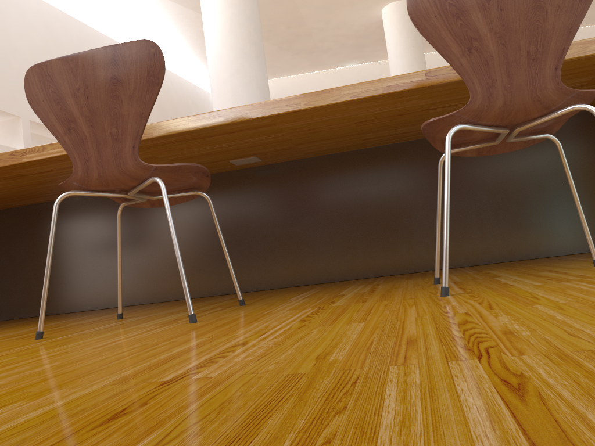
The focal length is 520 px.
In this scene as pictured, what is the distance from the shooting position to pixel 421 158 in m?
2.18

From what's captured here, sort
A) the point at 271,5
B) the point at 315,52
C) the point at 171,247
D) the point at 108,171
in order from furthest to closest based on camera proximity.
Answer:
the point at 315,52 > the point at 271,5 > the point at 171,247 > the point at 108,171

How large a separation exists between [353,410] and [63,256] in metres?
2.46

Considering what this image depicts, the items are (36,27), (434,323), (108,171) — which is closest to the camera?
(434,323)

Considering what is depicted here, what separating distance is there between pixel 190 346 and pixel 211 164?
1.45 metres

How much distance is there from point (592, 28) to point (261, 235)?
7.07m

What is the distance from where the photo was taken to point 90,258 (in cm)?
249

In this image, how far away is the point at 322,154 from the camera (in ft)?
7.40

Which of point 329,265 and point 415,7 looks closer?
point 415,7

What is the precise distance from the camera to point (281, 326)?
91 centimetres

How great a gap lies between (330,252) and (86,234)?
47.0 inches

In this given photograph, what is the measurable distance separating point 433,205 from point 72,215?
171 cm

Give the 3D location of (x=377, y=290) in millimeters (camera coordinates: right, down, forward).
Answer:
(226, 191, 1450)

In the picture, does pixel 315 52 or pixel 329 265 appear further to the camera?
pixel 315 52

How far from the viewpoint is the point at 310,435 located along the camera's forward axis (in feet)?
1.06

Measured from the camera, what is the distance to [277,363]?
57 centimetres

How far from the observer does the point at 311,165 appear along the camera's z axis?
2.28 m

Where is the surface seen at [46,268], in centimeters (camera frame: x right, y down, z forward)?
(-63, 11, 129)

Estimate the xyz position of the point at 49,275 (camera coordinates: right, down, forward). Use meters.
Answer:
(-0.62, 0.13, 1.29)

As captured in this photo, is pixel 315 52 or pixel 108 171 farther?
pixel 315 52

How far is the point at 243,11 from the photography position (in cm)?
366

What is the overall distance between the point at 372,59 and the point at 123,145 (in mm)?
7015

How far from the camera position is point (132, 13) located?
5.70 m
